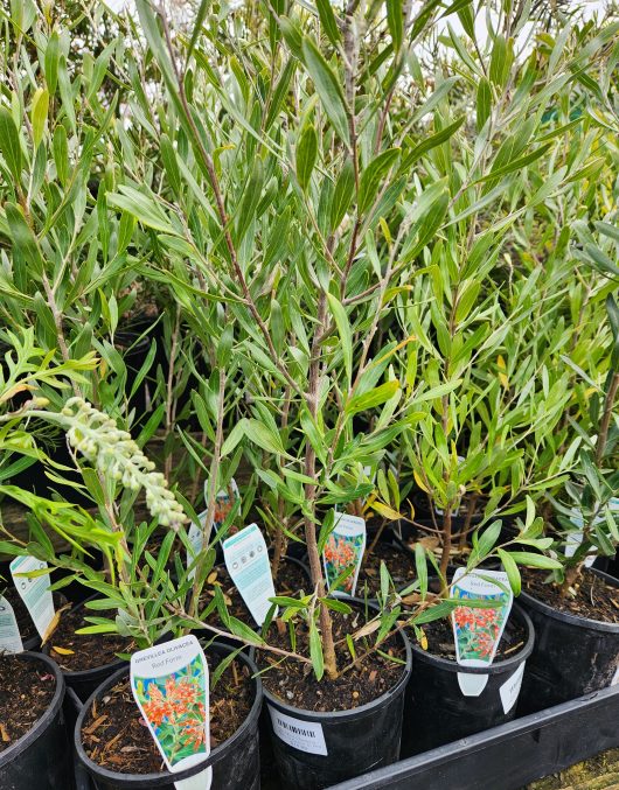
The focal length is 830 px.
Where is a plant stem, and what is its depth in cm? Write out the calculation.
Position in the image: (312, 494)
Endpoints: (322, 291), (329, 676)
Span in pixels = √((329 − 322)² + (676 − 291)²) = 385 px
Actual span ≈ 33.6 cm
Depth = focal length × actual span ÷ span in pixels = 830 × 33.6 ÷ 385 = 72.4 cm
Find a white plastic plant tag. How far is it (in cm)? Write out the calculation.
Position in the image: (479, 623)
Endpoints: (471, 696), (484, 571)
Span in pixels = √((484 − 471)² + (696 − 571)²) = 126 px
Actual span ≈ 12.1 cm
Depth = focal length × actual span ÷ span in pixels = 830 × 12.1 ÷ 126 = 79.7 cm
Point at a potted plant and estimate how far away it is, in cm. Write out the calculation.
Position in the image: (583, 586)
Endpoints: (558, 701), (611, 295)
Span in pixels = √((611 − 558)² + (701 − 295)²) = 409 px
Actual span ≈ 42.7 cm
Depth = focal length × actual span ÷ span in pixels = 830 × 42.7 ÷ 409 = 86.7 cm
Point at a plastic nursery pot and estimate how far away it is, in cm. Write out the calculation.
Position in the image: (447, 698)
Endpoints: (402, 734), (534, 640)
Span in pixels = √((534 − 402)² + (734 − 640)²) = 162 px
Actual span ≈ 16.2 cm
Depth = focal length × actual span ÷ span in pixels = 830 × 16.2 ÷ 162 = 83.0 cm
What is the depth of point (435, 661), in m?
0.801
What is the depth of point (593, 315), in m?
0.933
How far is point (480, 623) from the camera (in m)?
0.788
